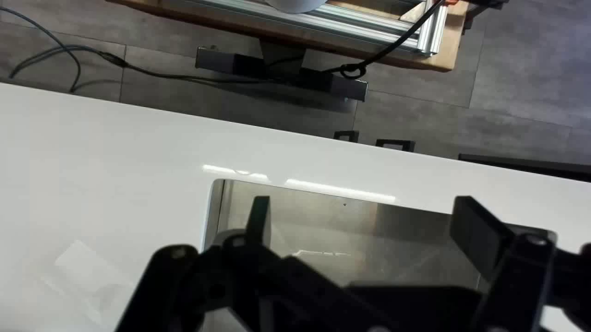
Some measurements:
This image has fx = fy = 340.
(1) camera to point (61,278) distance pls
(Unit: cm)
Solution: Roughly 51.6 cm.
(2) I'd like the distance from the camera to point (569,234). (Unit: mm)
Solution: Roughly 552 mm.
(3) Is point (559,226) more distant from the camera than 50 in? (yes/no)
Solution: No.
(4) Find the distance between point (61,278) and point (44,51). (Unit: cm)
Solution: Roughly 108.7 cm.
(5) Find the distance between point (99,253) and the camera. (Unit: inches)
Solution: Roughly 20.3 in.
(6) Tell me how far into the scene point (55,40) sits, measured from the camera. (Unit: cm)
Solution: Roughly 122.4 cm.
